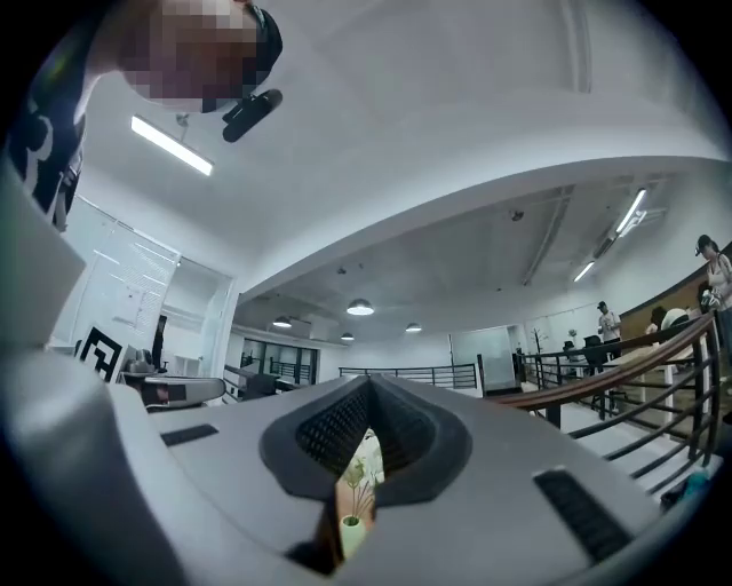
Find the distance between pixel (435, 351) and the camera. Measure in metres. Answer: 5.735m.
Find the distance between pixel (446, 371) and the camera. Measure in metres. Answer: 5.492m.
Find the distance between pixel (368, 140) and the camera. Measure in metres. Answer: 1.807m.
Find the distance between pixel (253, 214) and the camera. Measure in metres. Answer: 2.755m.
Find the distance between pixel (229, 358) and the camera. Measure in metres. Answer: 3.985m.
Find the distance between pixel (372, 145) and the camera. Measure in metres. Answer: 1.809m.
